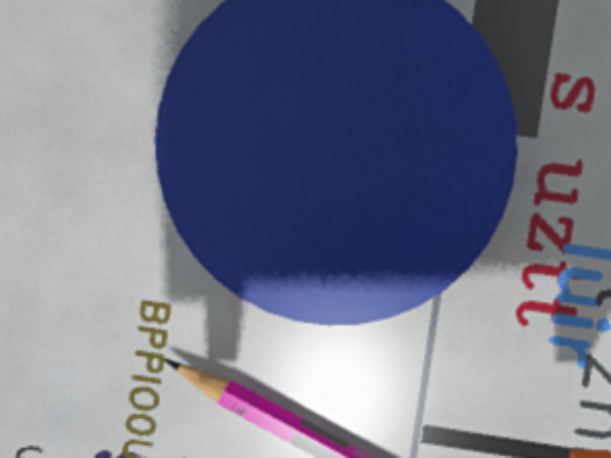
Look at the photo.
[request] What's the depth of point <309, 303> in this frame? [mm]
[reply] 160
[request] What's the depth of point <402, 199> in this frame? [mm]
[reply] 153
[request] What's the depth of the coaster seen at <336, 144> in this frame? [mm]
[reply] 152
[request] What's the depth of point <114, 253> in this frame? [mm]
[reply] 169
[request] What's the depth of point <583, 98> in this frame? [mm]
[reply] 147
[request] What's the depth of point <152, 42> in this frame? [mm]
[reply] 157
